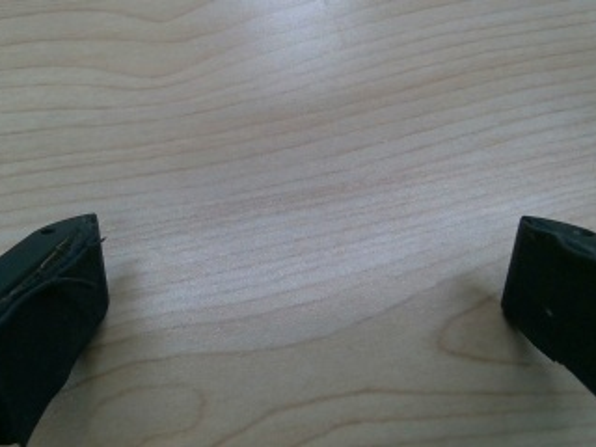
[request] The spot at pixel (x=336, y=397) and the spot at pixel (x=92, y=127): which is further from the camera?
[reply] the spot at pixel (x=92, y=127)
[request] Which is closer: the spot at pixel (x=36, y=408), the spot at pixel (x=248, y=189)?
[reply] the spot at pixel (x=36, y=408)
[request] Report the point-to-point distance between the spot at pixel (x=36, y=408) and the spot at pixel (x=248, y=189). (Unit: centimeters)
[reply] around 6.7cm
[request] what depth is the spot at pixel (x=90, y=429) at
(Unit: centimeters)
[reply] around 8.1cm
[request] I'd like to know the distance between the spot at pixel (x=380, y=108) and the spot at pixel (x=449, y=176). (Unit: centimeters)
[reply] around 2.8cm
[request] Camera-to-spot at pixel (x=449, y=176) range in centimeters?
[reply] around 11.3cm
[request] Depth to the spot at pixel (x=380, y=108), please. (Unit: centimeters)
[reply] around 12.1cm
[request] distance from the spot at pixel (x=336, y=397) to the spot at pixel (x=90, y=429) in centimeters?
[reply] around 5.2cm
